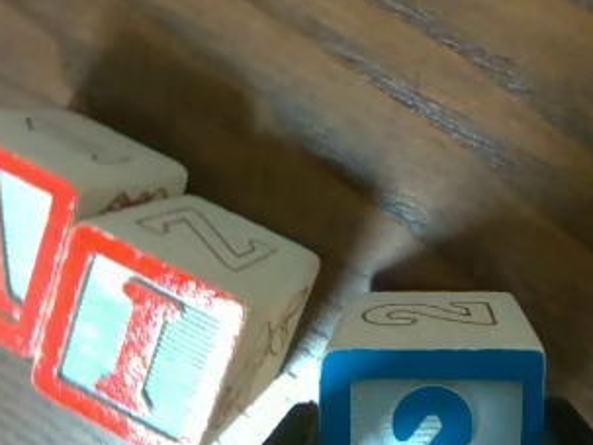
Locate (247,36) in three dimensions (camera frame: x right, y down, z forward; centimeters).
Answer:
(-0.8, -3.4, 11.8)

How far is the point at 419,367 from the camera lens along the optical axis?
8.1cm

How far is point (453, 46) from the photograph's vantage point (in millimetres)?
104

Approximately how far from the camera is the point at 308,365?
0.12 metres

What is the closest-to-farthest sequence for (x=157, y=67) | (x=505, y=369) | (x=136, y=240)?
1. (x=505, y=369)
2. (x=136, y=240)
3. (x=157, y=67)

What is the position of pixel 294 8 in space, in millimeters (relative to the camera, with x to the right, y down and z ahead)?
(0, -38, 114)

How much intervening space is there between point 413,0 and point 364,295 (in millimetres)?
51

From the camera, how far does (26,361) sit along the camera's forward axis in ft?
0.49

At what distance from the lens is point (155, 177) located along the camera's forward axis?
119 mm

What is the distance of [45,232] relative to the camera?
0.337ft

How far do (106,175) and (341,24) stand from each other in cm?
4.6

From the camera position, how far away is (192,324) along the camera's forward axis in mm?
96

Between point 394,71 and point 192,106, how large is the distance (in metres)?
0.04

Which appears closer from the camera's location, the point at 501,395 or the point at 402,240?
the point at 501,395

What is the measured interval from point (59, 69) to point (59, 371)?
0.06 meters

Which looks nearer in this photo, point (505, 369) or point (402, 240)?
point (505, 369)

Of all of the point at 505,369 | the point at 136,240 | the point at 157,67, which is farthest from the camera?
the point at 157,67

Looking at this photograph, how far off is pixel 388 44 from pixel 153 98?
0.05 metres

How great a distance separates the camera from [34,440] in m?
0.15

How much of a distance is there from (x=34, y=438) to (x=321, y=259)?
0.265ft

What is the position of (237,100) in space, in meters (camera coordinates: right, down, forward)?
(-0.010, -0.022, 0.121)

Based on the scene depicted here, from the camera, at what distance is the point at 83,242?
0.10 m

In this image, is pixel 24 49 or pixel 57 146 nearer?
pixel 57 146
